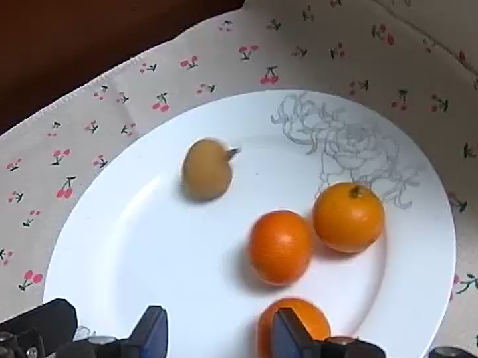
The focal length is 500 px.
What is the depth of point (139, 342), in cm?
10.9
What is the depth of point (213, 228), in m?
0.253
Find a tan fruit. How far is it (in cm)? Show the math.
Location: (206, 169)
Edges: (202, 202), (211, 138)
Apparent size = √((211 - 202)² + (202 - 138)²) = 65 px
Physical size ≈ 3.3 cm
Distance from the camera = focal length · physical size / apparent size = 500 · 3.3 / 65 = 25.4 cm
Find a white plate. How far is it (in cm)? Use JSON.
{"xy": [103, 248], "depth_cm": 26.5}
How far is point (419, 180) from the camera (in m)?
0.214
